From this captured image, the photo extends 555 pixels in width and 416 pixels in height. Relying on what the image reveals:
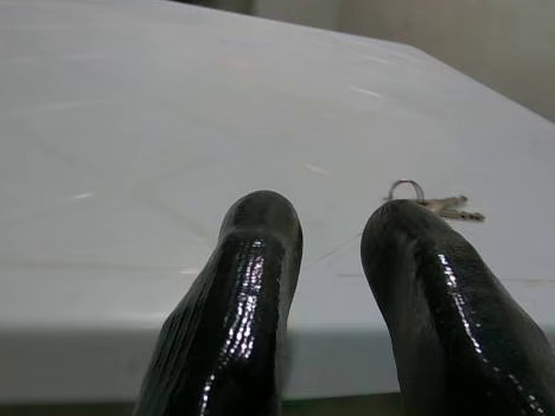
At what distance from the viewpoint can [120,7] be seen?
2.426 ft

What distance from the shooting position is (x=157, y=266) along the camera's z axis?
0.22m

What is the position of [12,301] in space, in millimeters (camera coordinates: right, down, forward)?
(-99, 35, 185)

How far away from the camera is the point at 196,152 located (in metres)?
0.33

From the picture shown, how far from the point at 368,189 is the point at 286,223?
9.60 inches

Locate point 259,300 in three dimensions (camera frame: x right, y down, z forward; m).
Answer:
(-0.002, 0.013, 0.067)

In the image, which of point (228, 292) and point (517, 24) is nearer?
point (228, 292)

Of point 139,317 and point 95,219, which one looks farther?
point 95,219

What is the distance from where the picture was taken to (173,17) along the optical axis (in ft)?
2.46

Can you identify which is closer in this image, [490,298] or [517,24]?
[490,298]

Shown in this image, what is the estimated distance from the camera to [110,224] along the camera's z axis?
23.8cm

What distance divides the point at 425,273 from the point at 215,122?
328mm

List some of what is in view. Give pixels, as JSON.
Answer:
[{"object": "keys", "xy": [431, 204]}]

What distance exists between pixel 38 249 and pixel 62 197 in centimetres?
4.5

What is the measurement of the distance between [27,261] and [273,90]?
0.33 metres

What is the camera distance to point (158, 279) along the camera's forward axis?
21.0 cm

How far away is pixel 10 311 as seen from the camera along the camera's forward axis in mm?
182

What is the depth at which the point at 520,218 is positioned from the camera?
1.081 feet
